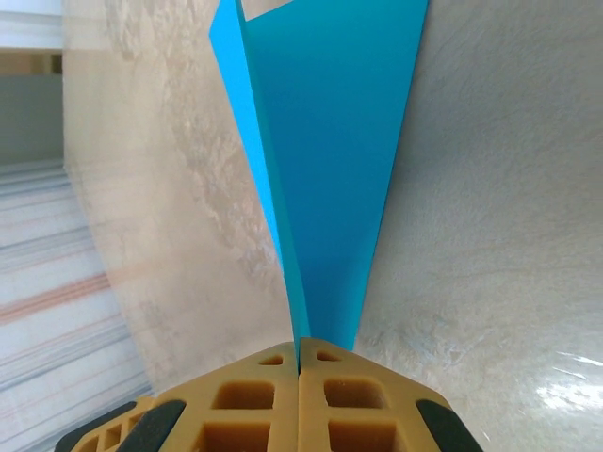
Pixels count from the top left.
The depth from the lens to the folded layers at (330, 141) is 14.6 cm.
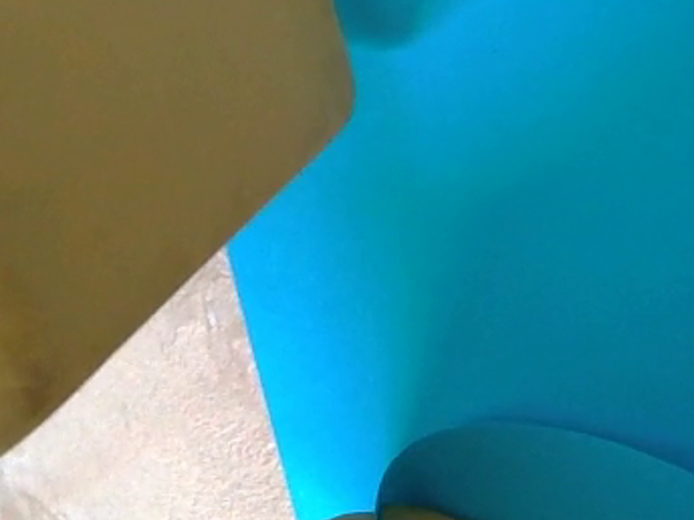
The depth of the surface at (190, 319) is 11.4 cm.
